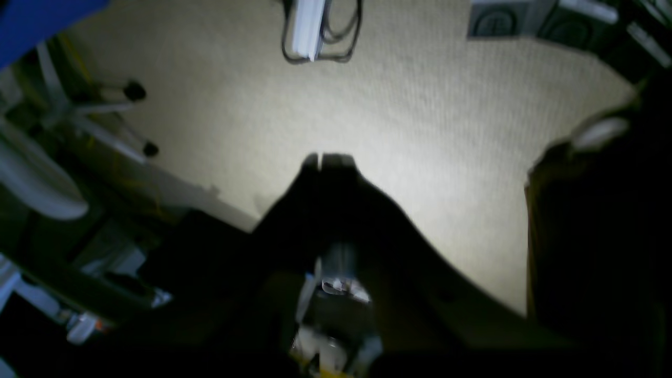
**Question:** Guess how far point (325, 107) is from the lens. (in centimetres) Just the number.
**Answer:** 86.9

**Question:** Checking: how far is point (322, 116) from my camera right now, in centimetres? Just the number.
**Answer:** 89.7

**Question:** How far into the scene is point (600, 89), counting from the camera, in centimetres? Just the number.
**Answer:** 57.7

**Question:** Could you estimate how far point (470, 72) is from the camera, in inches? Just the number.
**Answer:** 25.4

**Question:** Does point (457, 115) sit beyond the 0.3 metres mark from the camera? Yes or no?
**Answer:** yes

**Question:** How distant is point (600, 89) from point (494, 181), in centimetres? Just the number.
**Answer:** 32.6

